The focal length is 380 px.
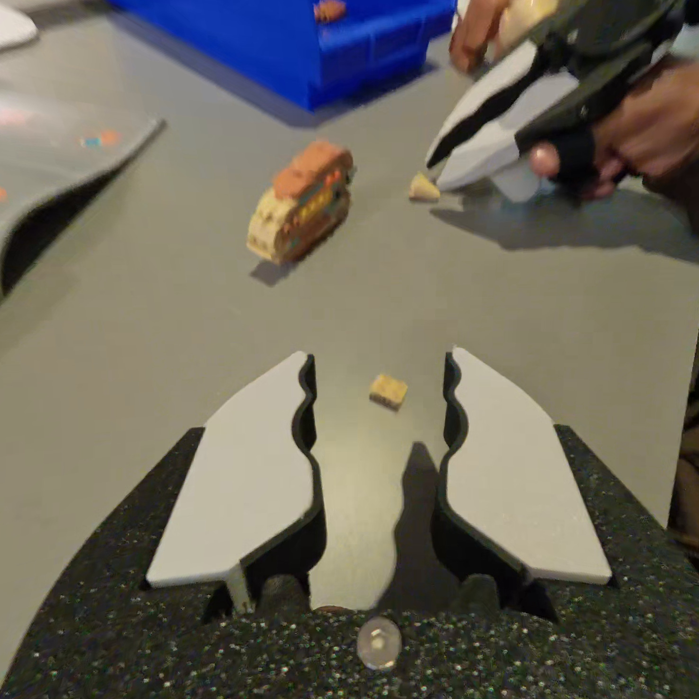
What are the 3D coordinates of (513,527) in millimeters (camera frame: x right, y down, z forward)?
(30, 32, 63)

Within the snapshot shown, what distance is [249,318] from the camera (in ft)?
0.699

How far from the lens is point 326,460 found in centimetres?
16.9

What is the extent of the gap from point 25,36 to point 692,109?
0.496 meters

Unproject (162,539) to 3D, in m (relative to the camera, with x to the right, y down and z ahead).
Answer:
(-0.032, 0.034, 0.067)

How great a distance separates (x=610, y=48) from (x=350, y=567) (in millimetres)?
289

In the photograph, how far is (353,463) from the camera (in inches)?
6.65

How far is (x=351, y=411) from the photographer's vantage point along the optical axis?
184 millimetres

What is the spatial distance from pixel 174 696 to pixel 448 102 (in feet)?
1.502

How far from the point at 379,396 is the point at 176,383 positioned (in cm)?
9.6

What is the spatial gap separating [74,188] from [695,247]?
43.4 cm

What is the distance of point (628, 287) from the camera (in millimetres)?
254

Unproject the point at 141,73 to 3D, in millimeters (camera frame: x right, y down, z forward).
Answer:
(-168, -222, 355)

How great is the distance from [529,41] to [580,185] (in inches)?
3.80

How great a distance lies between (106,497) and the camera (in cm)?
15.5

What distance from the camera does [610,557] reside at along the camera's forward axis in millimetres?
57

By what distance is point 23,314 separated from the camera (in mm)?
204

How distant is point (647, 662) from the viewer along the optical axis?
0.044 metres
